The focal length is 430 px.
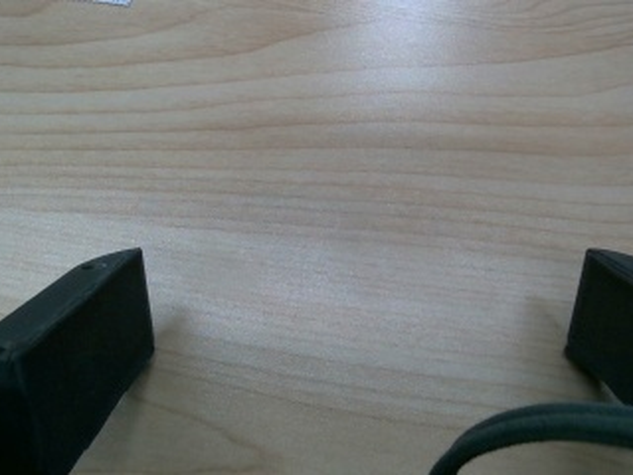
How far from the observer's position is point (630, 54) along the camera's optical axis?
0.166 m

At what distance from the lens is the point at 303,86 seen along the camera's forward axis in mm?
167

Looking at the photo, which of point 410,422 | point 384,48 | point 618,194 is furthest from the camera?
point 384,48

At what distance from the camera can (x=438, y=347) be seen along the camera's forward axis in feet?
0.405

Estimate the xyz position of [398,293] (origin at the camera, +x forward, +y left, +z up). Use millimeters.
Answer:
(131, -25, -17)

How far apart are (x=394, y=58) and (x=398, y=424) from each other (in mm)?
134

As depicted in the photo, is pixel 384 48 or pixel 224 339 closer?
pixel 224 339

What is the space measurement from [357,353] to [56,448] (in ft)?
0.252

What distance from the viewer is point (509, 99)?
0.159 metres

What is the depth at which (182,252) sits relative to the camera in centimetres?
14.0

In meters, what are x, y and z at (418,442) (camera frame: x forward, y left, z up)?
(0.113, -0.027, -0.054)

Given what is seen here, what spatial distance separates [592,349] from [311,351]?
0.070m

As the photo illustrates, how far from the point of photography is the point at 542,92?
160mm

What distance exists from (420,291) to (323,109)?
3.04 inches

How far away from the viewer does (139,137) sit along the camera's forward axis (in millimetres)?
160

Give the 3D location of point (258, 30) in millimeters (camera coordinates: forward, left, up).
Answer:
(181, 25, 87)

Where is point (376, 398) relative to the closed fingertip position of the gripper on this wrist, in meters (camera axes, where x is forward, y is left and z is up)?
(0.006, -0.006, -0.038)

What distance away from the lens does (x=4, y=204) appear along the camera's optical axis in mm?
151

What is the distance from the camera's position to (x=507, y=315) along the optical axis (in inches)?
4.96

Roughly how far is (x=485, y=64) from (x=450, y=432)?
13.5cm

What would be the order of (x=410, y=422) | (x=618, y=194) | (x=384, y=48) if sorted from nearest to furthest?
(x=410, y=422) → (x=618, y=194) → (x=384, y=48)

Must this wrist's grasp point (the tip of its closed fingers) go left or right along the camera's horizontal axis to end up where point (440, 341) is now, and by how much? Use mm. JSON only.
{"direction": "right", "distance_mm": 25}

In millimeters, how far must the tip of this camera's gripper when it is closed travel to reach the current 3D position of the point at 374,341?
28

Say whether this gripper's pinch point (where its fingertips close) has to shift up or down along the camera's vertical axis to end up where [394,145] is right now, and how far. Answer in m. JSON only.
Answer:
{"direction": "up", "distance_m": 0.039}

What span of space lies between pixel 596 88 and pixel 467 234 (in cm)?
8.3

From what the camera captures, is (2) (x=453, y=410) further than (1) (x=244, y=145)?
No

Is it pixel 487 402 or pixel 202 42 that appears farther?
pixel 202 42
